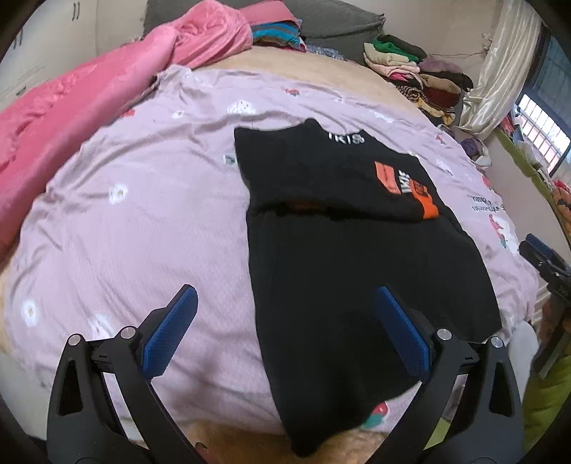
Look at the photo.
| camera range gap point (x=270, y=50) over point (x=323, y=378) | 0.92 metres |
| camera range gap point (x=454, y=144) over point (x=327, y=376) | 0.51 metres |
| camera range gap point (x=219, y=48) over point (x=180, y=317) | 0.62 metres |
| point (x=324, y=98) camera depth | 0.57 metres |
| estimated 3D distance, point (x=327, y=376) to point (x=270, y=50) | 1.57 metres |
| line length point (x=454, y=144) to point (x=219, y=48) | 1.10 metres |
